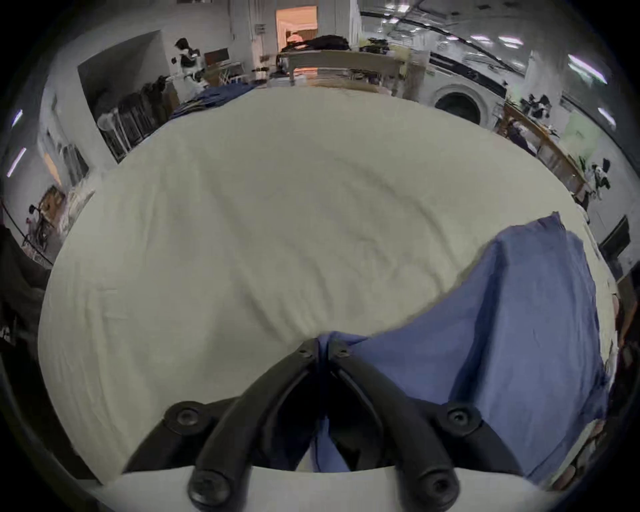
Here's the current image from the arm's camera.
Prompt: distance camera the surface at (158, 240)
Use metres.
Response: About 0.153 m

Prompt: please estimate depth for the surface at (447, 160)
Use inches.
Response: About 9.1 in

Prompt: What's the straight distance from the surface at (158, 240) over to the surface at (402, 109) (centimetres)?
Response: About 58.1 cm

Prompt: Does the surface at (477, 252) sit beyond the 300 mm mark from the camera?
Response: No

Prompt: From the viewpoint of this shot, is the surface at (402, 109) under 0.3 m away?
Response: No

